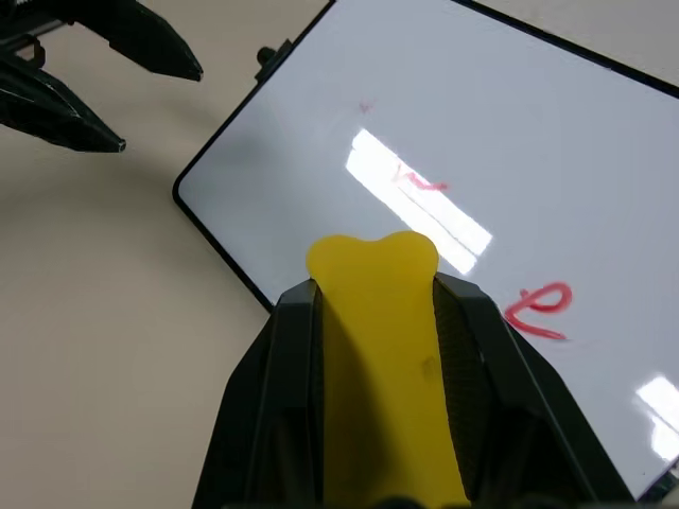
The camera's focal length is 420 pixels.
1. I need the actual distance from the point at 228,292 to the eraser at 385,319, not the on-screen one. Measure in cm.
15.0
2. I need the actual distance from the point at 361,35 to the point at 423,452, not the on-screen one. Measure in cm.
22.2
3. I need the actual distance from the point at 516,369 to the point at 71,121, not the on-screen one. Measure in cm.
15.3
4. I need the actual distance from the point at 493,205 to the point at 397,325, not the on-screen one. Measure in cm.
11.8
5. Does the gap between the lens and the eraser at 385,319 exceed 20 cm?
no
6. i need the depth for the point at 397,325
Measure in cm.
9.4
